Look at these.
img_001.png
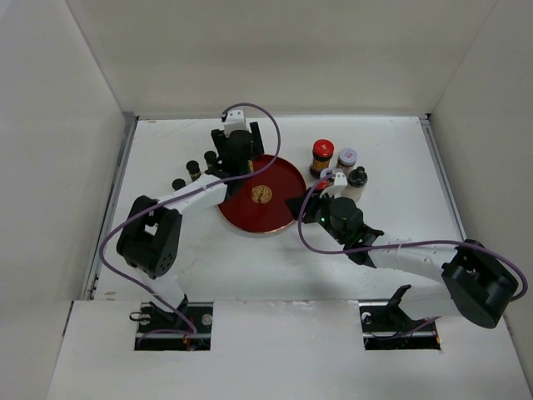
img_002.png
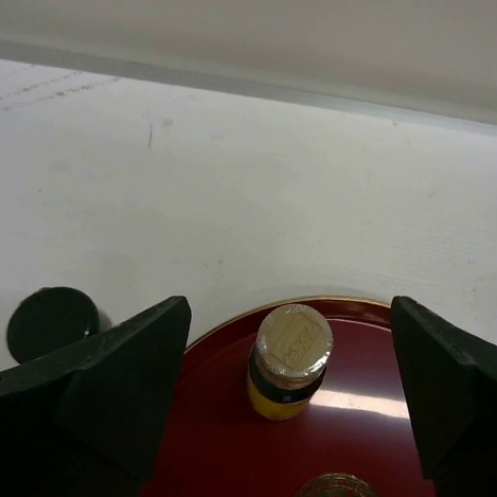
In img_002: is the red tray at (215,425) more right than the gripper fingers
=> nope
